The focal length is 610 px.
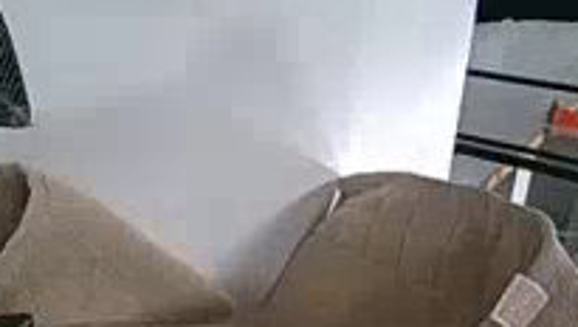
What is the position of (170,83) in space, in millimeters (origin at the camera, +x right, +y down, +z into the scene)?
(-60, -40, 310)

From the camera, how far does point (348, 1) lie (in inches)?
17.44

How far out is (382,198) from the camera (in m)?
0.45

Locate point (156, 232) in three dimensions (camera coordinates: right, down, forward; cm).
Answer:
(-7.1, 3.7, 32.3)

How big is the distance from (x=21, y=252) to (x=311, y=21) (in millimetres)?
241

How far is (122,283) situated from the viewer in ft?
1.00

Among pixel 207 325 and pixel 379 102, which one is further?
pixel 379 102

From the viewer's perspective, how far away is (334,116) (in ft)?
1.52

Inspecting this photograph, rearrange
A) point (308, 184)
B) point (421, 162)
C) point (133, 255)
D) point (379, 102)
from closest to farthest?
point (133, 255)
point (308, 184)
point (379, 102)
point (421, 162)

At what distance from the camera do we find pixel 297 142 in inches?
16.87

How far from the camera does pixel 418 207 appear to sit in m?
0.43

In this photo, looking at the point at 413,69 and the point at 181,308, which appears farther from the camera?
the point at 413,69

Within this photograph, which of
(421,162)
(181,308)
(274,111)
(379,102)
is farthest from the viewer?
(421,162)

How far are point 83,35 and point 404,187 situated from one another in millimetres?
262

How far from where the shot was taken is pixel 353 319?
1.367 ft

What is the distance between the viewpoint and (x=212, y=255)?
377mm

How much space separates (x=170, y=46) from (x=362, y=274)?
21.6cm

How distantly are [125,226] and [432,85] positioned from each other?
0.41m

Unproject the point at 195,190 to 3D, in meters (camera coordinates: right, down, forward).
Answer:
(-0.053, 0.016, 0.345)

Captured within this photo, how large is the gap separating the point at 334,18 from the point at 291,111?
0.07 meters

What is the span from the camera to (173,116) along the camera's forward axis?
12.51 inches

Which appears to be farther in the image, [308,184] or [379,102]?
[379,102]

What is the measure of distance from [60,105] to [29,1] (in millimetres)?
44
